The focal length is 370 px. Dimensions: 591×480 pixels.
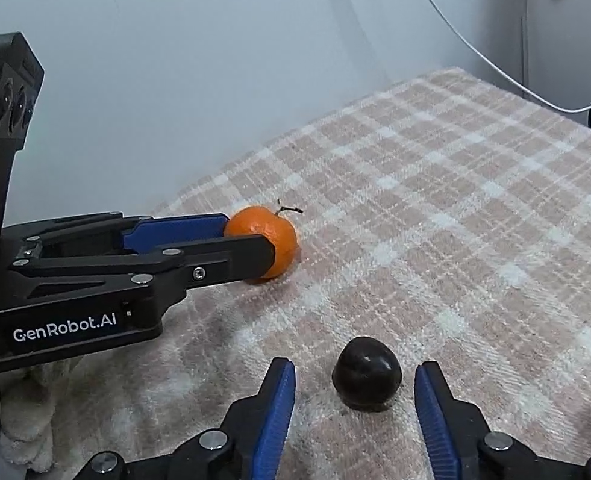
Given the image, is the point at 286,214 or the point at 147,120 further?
the point at 147,120

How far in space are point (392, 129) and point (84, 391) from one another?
0.27 metres

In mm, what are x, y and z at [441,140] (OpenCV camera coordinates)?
(97, -70, 233)

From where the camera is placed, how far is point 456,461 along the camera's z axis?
0.206 feet

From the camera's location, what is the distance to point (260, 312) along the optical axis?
175 mm

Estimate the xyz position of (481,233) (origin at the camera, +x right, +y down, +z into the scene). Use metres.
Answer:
(0.092, -0.005, 0.168)

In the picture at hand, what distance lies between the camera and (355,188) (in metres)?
0.22

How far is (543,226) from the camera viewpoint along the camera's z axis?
15.7 centimetres

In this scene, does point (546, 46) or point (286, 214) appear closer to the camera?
point (286, 214)

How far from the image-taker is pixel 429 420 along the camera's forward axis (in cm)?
8.5

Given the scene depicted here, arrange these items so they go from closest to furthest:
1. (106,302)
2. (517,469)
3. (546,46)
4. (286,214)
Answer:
(517,469), (106,302), (286,214), (546,46)

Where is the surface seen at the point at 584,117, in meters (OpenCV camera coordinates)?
(0.334, -0.159, 0.327)

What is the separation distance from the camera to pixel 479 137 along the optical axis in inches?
8.81

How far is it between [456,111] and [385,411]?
0.23 meters

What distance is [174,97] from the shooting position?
0.821 feet

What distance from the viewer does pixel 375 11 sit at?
0.902 ft

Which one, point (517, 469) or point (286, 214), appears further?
point (286, 214)

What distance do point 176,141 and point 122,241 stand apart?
0.406 feet

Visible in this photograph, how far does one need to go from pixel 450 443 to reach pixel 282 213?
0.571 ft

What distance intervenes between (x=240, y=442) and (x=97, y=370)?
148 millimetres

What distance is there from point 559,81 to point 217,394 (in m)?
0.47

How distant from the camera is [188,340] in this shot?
17.6 centimetres

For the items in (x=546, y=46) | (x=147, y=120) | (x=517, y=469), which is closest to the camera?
(x=517, y=469)
